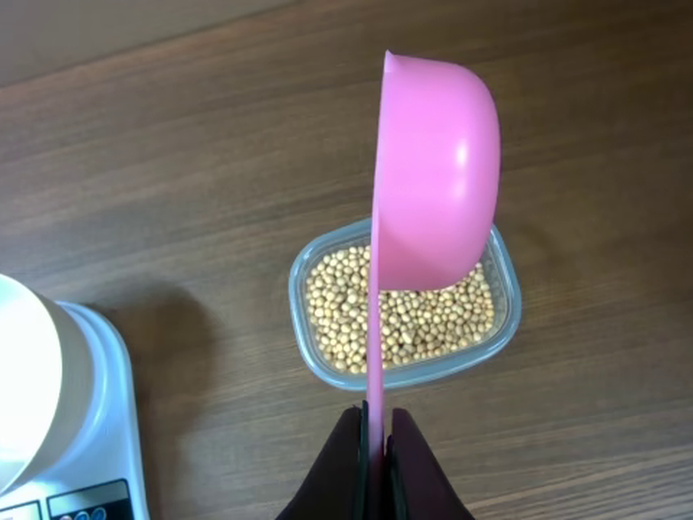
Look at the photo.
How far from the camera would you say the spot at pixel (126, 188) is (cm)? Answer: 47.2
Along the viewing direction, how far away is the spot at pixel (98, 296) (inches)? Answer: 17.6
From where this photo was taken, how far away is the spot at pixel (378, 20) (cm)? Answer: 47.9
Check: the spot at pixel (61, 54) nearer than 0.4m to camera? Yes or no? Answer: no
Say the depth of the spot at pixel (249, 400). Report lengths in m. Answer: 0.400
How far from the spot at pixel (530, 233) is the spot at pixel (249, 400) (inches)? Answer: 11.0
